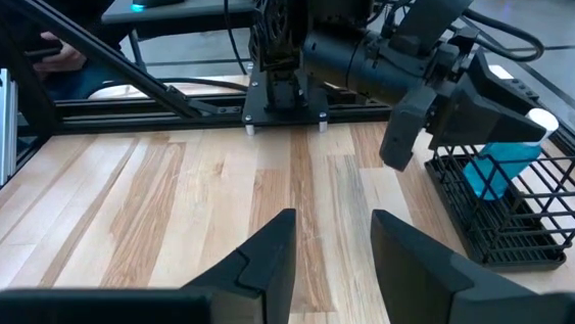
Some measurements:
Question: Report the depth value at the spot at pixel (343, 59). Report lengths in meters.
Answer: 0.275 meters

Question: Which is the closer of the two, the spot at pixel (553, 194) or the spot at pixel (247, 234)?
Answer: the spot at pixel (553, 194)

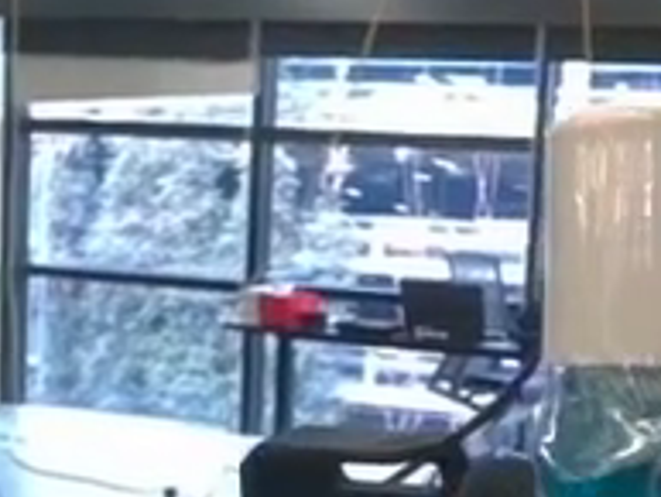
Question: Report the depth value at the spot at pixel (15, 152). Report lengths in meters.
Answer: 5.790 meters

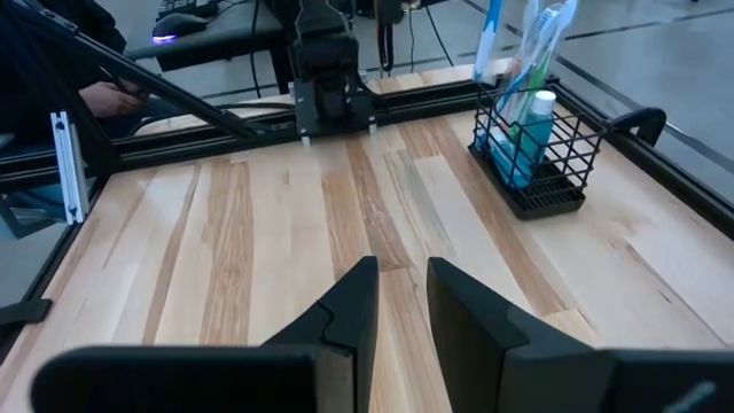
Question: Report the depth value at the spot at pixel (623, 32). Report lengths in meters.
Answer: 3.114 meters

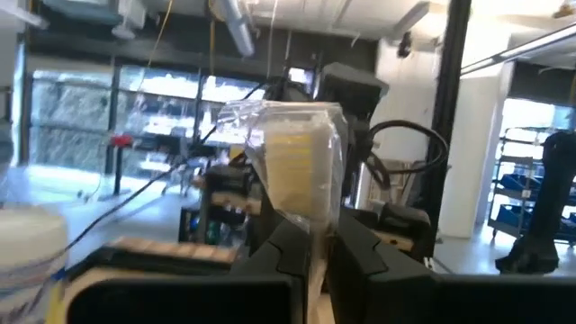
Question: Report the depth value at the spot at pixel (544, 27). Report lengths in meters.
Answer: 3.386 meters

